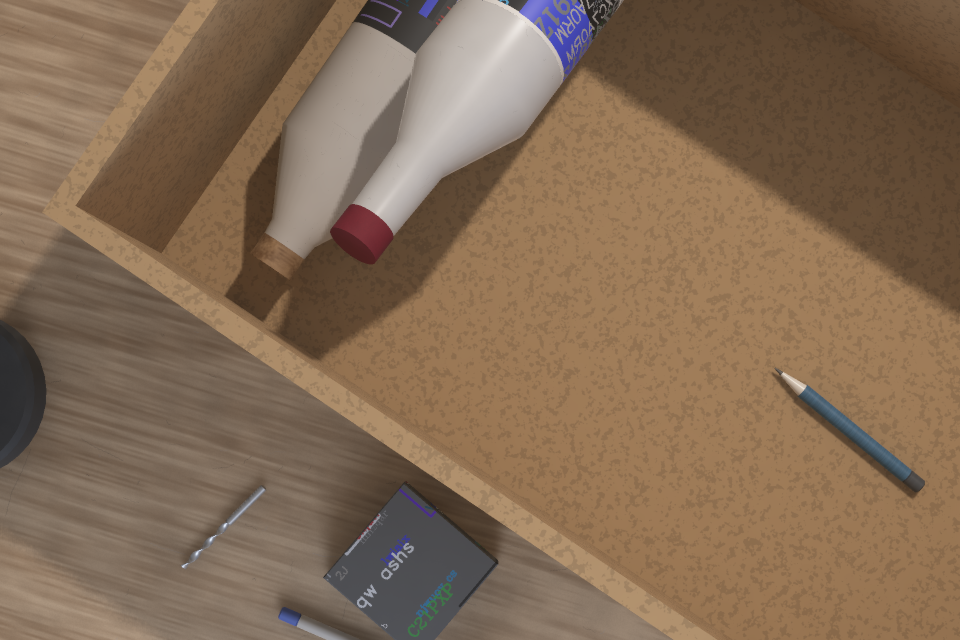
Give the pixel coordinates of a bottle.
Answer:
(469, 102)

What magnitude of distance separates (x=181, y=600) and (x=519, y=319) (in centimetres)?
28.6

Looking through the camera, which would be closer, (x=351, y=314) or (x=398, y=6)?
(x=398, y=6)

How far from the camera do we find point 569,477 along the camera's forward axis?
1.001m

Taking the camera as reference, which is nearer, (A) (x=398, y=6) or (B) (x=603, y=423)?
(A) (x=398, y=6)

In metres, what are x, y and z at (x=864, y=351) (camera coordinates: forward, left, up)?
(1.007, -0.252, -0.021)

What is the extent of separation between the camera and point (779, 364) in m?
1.006

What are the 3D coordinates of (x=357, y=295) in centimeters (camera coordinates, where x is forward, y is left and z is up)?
(100.9, 8.1, 1.6)

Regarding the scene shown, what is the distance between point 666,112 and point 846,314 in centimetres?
17.8

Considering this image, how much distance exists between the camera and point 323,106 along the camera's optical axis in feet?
3.067

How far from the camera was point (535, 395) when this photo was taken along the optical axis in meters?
1.005

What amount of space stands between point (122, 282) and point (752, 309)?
0.415 meters

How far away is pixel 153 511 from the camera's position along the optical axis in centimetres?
100.2

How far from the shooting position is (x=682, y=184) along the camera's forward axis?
3.329 feet

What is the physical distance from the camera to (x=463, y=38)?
2.747 feet

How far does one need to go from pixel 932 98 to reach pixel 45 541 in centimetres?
65.2

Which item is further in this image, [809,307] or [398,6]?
[809,307]

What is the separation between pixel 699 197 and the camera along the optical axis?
101.4 cm
